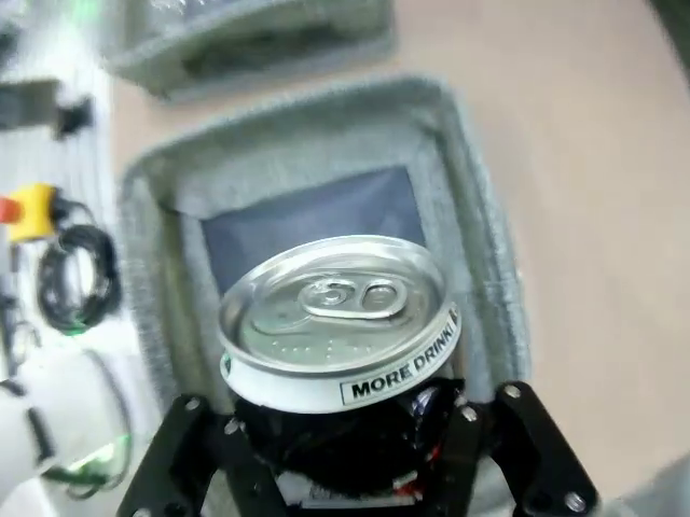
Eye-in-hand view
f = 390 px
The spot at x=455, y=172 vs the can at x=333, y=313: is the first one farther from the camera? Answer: yes
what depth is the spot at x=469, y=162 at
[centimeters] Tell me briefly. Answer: Measured from the camera, the spot at x=469, y=162 is 21.3 cm away.
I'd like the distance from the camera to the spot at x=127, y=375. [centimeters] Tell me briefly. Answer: The spot at x=127, y=375 has a depth from the camera of 44.4 cm.
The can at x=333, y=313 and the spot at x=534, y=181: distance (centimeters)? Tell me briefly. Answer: The straight-line distance between the can at x=333, y=313 and the spot at x=534, y=181 is 24.0 cm.
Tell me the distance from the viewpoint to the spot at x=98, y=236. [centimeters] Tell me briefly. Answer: From the lens, the spot at x=98, y=236 is about 44.5 cm away.
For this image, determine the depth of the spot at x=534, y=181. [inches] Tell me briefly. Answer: The estimated depth of the spot at x=534, y=181 from the camera is 11.1 in.
